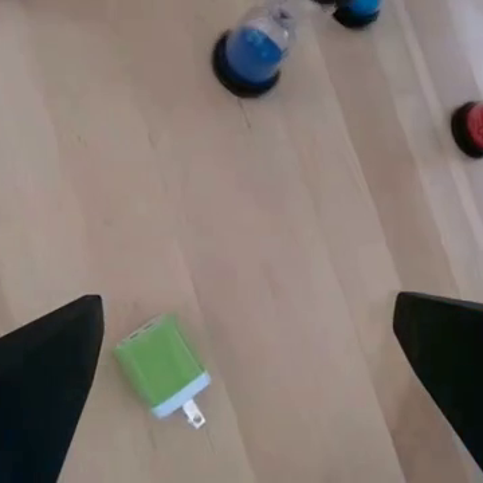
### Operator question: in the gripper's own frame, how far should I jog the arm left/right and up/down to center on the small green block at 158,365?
Go 0.036 m to the left and 0.069 m down.

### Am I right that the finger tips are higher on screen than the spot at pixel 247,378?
Yes.

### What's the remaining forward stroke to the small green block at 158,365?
Estimated 0.072 m.

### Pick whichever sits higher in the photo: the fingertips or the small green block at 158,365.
In the photo, the fingertips appear higher than the small green block at 158,365.

